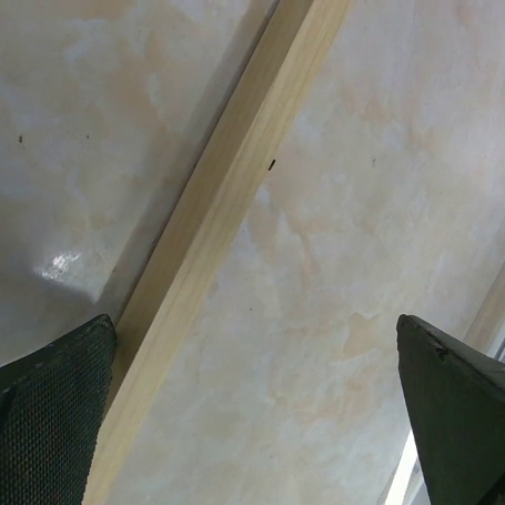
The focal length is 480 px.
Give me the side offset to the wood strip near (x=282, y=67), measured from the fingertips. -> Right 0.8 cm
how much further does the gripper need to advance to be level with the wood strip near (x=282, y=67) -> 6.6 cm
